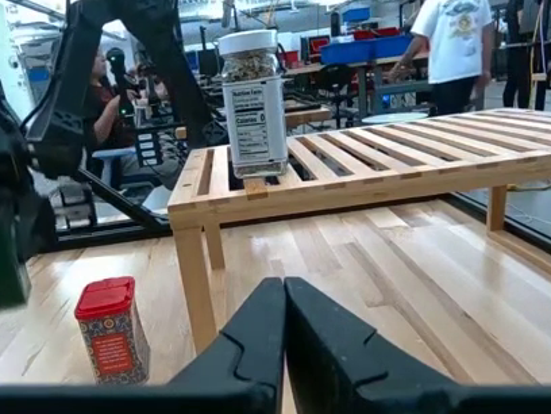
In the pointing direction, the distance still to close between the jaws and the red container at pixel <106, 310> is 223 mm.
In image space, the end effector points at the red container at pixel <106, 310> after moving down.
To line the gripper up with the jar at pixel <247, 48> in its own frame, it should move 7 mm to the left and 68 mm up.
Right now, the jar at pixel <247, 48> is 278 mm from the gripper tips.
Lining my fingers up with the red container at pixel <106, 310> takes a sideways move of 125 mm to the left.
